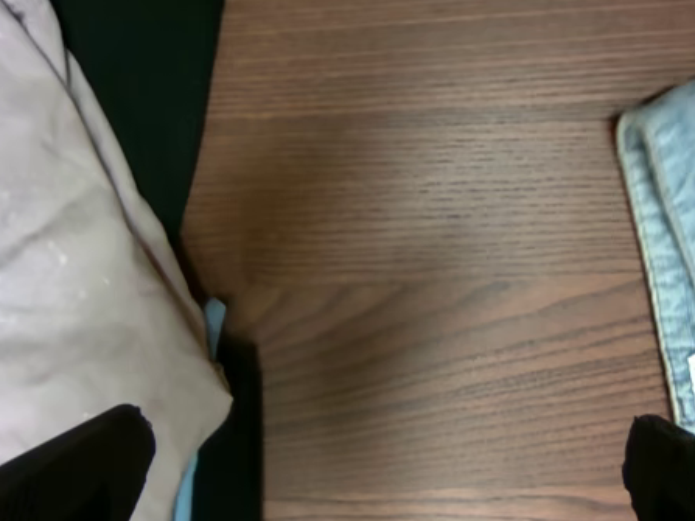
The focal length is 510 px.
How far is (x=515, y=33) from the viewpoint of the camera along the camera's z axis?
24.7 cm

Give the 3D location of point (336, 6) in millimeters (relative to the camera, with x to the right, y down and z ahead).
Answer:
(-5, -128, 254)

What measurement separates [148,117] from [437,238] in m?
0.159

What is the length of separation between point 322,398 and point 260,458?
1.97 inches

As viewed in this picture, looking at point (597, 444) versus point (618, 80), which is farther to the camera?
point (597, 444)

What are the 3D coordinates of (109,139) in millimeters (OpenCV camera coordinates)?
(-116, -59, 255)

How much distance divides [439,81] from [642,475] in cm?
21.3

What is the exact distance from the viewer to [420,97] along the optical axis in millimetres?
256

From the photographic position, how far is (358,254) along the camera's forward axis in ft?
0.886

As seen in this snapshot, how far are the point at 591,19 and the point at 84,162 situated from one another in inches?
10.18

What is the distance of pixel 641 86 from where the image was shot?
0.801ft

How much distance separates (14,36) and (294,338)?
19.6 cm

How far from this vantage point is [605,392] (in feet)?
0.876

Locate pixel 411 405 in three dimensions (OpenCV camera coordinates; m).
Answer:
(0.036, 0.080, 0.279)

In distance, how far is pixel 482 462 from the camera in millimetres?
279

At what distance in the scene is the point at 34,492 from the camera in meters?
0.070

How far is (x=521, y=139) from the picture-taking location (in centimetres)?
25.4

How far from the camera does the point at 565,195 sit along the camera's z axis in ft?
0.837

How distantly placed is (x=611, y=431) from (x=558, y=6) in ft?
0.749
